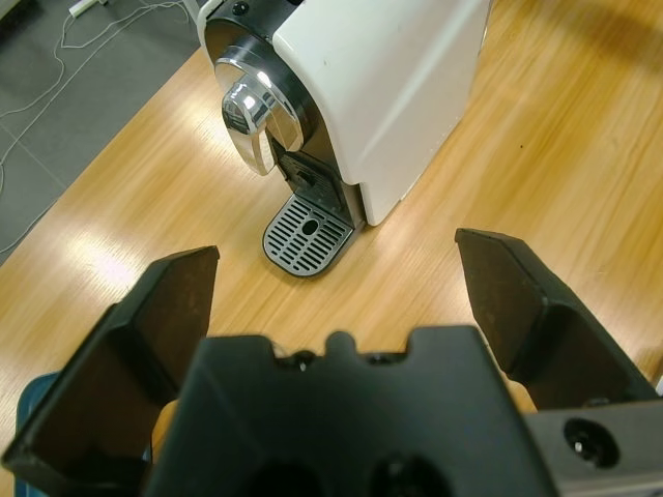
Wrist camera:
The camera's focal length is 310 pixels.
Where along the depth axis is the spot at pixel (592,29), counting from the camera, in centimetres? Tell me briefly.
The estimated depth of the spot at pixel (592,29) from the camera is 36.2 cm.
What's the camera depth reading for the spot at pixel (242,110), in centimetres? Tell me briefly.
From where the picture was taken, the spot at pixel (242,110) is about 17.1 cm away.
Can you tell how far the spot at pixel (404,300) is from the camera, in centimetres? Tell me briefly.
The camera is separated from the spot at pixel (404,300) by 30.7 cm.
